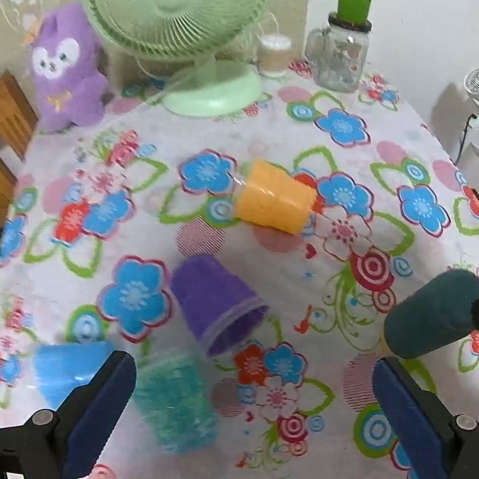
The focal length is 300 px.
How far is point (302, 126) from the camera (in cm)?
41.1
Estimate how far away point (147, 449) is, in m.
0.239
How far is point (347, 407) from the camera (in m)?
0.256
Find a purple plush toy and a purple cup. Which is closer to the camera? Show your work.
Purple plush toy: pixel (69, 81), depth ≈ 34.6 cm
Purple cup: pixel (222, 311), depth ≈ 22.5 cm
Compare the depths: 22.5 < 34.6
Answer: purple cup
